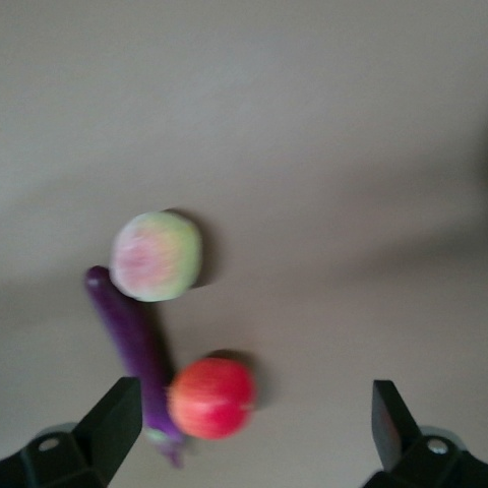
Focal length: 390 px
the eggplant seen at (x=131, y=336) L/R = left
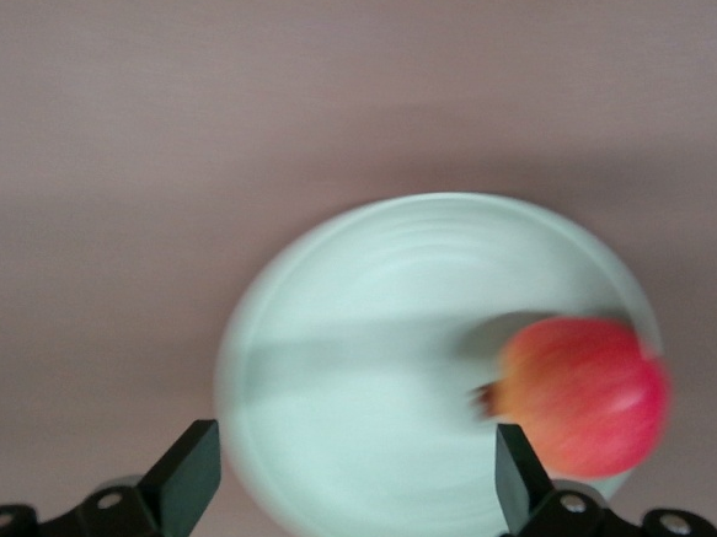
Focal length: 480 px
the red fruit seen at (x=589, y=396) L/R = right
